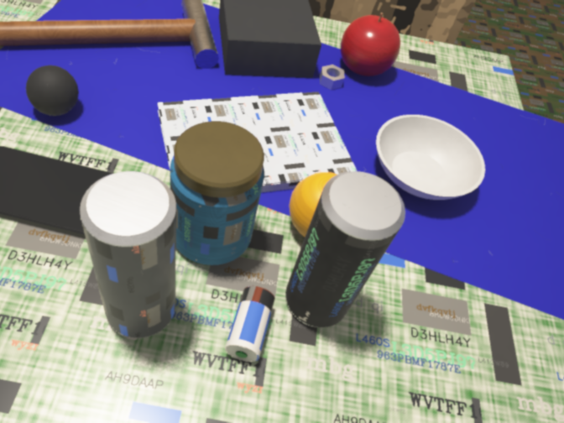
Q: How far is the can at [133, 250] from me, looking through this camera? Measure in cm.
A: Roughly 26.9 centimeters.
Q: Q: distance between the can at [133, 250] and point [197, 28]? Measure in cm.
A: 37.6 centimeters or so.
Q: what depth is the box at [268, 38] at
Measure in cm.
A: I'd say 54.1 centimeters.
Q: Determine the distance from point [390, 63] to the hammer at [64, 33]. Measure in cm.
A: That's roughly 36.5 centimeters.
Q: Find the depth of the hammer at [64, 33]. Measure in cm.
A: About 53.2 centimeters from the camera.
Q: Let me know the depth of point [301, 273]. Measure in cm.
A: Around 35.8 centimeters.
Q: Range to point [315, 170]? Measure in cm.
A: Somewhere near 48.4 centimeters.
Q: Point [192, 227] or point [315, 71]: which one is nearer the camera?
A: point [192, 227]
